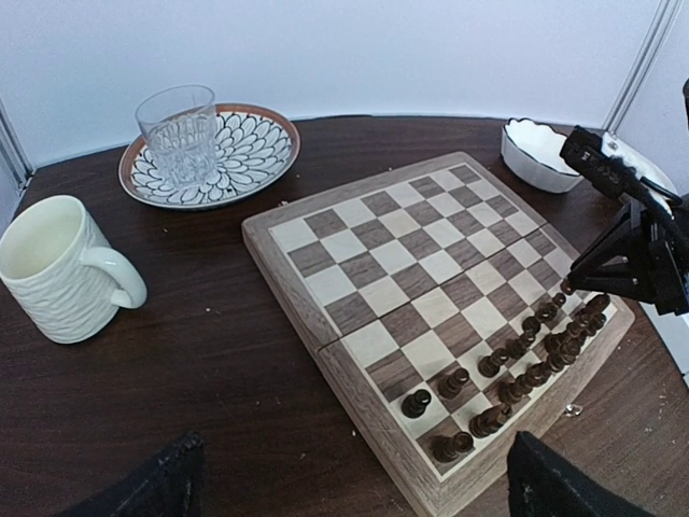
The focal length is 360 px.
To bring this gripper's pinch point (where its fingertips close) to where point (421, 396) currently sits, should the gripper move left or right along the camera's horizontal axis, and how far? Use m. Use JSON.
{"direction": "right", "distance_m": 0.039}

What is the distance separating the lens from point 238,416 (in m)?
0.234

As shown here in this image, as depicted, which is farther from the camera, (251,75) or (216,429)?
(251,75)

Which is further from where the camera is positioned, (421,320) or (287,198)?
(287,198)

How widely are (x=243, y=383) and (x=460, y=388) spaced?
15.4cm

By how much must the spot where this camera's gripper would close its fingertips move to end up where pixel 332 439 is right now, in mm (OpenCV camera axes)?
(-17, 65, 139)

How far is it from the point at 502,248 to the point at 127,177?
0.394 metres

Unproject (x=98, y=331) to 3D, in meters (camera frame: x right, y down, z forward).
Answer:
(-0.214, 0.052, 0.249)

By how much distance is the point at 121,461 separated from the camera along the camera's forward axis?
197 millimetres

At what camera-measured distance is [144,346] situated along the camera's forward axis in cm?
25.5

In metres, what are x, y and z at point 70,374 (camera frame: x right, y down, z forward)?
(-0.234, 0.086, 0.227)

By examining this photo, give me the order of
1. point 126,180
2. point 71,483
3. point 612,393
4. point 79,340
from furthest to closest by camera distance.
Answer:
point 126,180
point 612,393
point 79,340
point 71,483

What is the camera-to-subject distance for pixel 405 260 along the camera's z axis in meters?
0.306

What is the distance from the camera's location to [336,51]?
17.38 inches

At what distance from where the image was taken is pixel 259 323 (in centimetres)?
28.2

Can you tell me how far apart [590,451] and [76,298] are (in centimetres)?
42.8

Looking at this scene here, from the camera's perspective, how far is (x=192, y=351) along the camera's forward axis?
25.9cm

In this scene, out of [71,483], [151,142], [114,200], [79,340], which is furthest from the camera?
[114,200]

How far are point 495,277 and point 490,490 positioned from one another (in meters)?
0.178

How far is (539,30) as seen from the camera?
472 millimetres

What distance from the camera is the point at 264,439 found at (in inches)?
8.90

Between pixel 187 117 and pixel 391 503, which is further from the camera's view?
pixel 187 117

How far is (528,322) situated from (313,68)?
42.3 cm

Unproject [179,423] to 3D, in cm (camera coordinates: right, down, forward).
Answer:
(-12.5, 11.0, 22.3)

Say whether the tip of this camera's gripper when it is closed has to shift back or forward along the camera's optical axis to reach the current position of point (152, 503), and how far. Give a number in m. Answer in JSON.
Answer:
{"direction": "back", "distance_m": 0.030}

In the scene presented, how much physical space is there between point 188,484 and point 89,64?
512 millimetres

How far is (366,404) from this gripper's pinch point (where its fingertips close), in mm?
137
